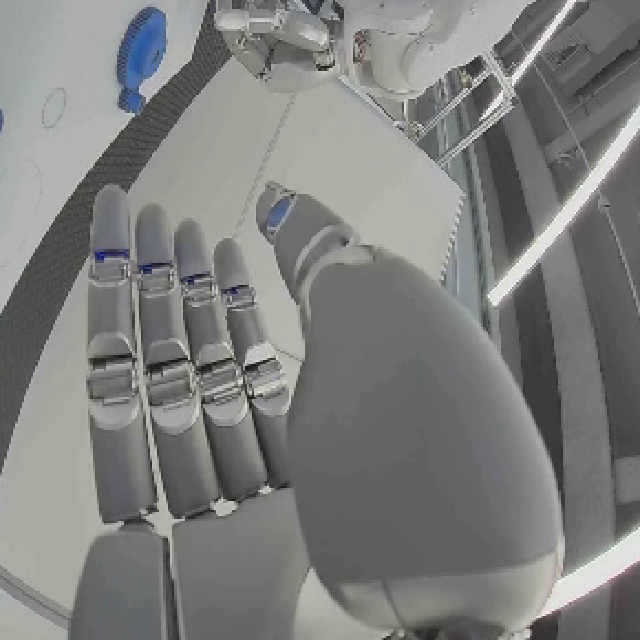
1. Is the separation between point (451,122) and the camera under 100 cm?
Nope
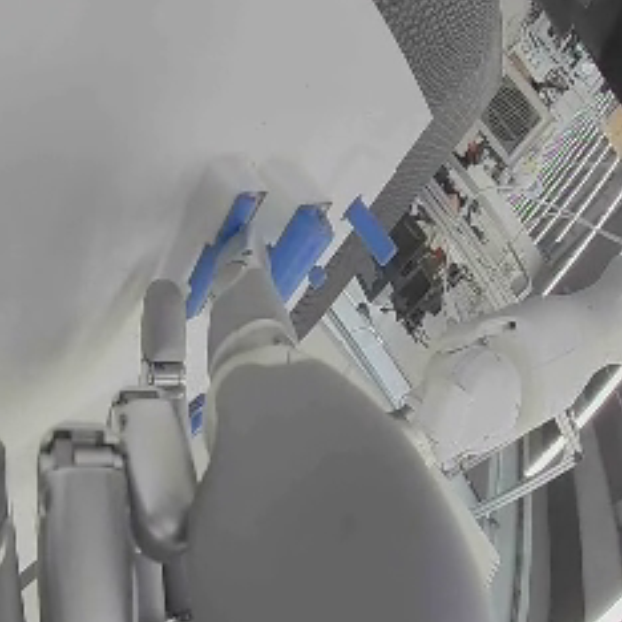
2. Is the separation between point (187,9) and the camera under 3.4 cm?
Nope
